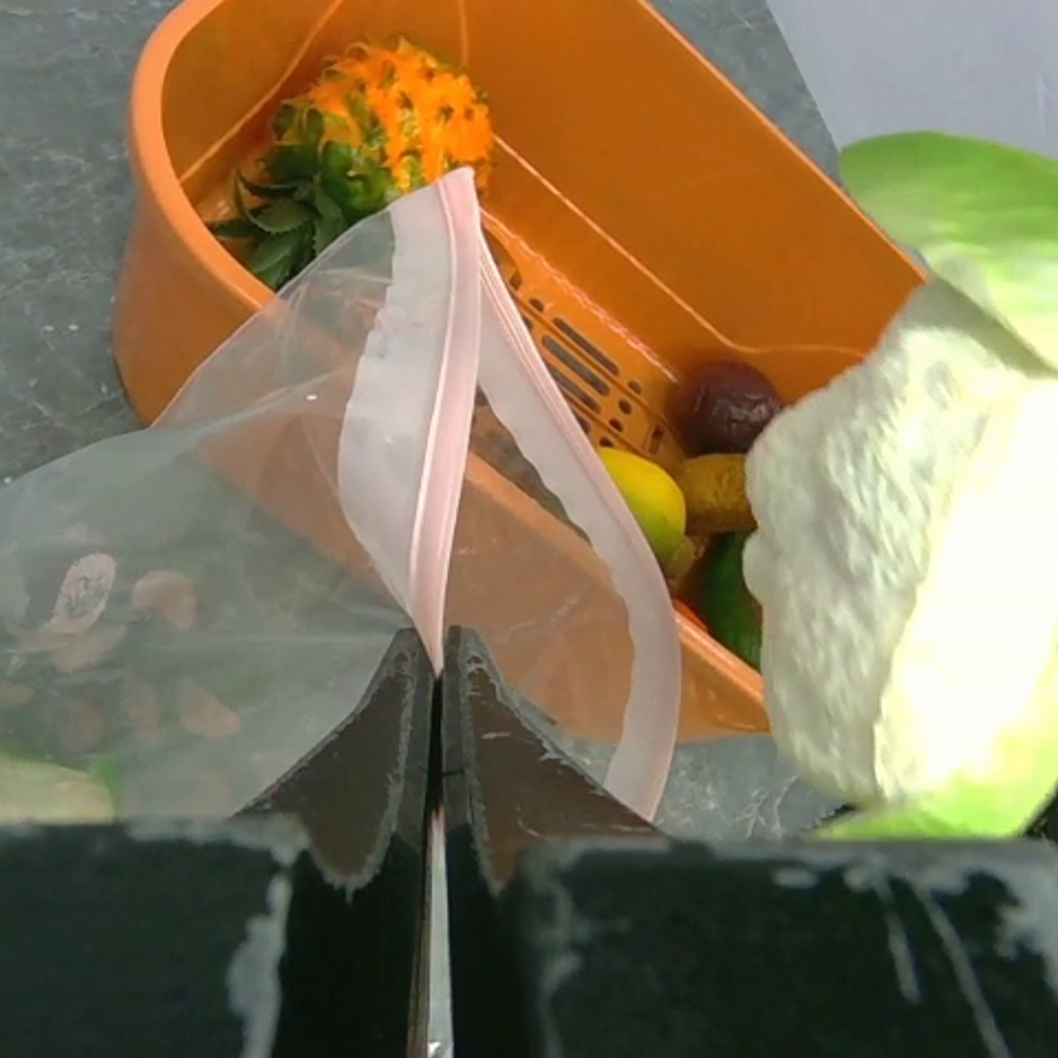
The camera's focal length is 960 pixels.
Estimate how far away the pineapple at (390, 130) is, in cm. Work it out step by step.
Physical span ≈ 12.0 cm
Opposite edges: (239, 204), (477, 89)
Span in the image = √((477 − 239)² + (204 − 89)²) = 264 px
Distance = focal length × physical span / span in the image = 960 × 12.0 / 264 = 43.6 cm
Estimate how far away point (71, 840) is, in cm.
3.3
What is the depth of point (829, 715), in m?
0.154
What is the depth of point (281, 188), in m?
0.421
